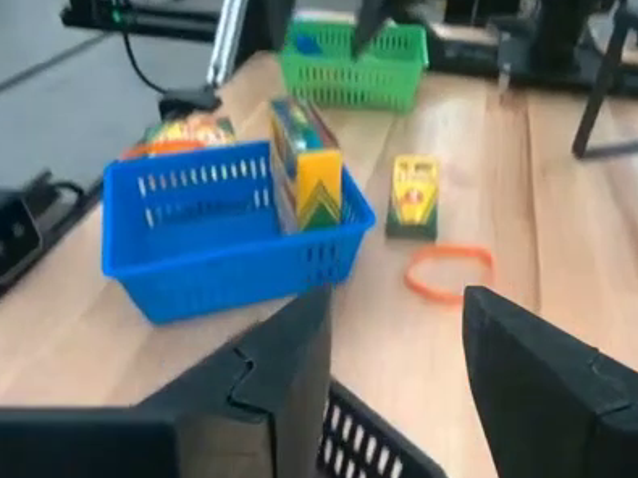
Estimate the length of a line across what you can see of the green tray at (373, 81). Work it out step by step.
Actual size ≈ 14.2 cm
Opposite edges: (281, 64), (425, 69)
Apparent size = √((425 − 281)² + (69 − 64)²) = 144 px
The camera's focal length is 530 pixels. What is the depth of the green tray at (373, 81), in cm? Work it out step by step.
Distance = focal length × actual size ÷ apparent size = 530 × 14.2 ÷ 144 = 52.3 cm
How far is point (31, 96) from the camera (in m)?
2.296
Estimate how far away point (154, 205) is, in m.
0.370
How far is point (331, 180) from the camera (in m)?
0.303
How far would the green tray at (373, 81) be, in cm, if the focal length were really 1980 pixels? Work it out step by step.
Distance = focal length × actual size ÷ apparent size = 1980 × 14.2 ÷ 144 = 195.2 cm
